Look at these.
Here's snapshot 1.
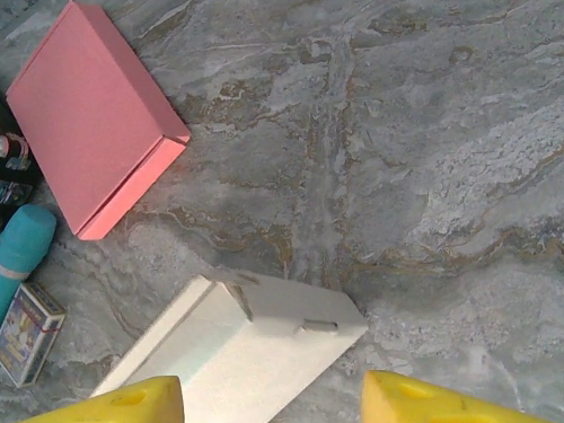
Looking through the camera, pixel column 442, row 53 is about 11.8 inches away.
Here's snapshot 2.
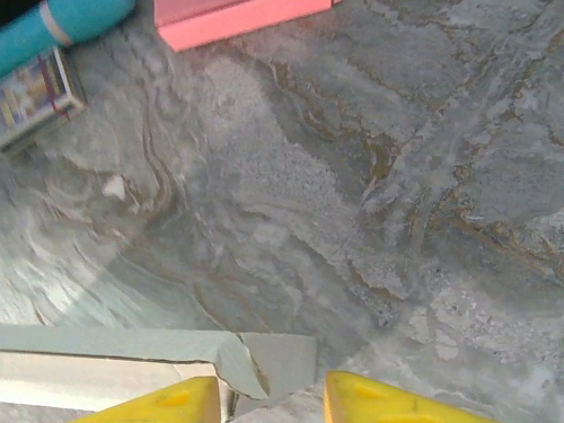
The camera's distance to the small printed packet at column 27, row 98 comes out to 14.4 inches.
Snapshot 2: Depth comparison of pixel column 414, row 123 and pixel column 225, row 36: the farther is pixel column 225, row 36.
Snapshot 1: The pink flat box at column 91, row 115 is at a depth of 15.7 inches.
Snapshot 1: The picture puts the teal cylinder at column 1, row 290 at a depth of 17.0 inches.
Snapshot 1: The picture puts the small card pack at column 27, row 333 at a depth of 16.8 inches.
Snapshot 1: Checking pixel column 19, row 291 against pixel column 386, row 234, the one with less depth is pixel column 386, row 234.
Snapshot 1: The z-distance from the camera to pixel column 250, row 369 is 8.7 inches.
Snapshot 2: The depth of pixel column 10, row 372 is 5.8 inches.
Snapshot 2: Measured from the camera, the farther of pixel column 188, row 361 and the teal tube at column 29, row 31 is the teal tube at column 29, row 31.
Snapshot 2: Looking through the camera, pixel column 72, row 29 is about 14.3 inches away.
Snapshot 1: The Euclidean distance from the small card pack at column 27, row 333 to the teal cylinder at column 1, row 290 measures 2.0 inches.
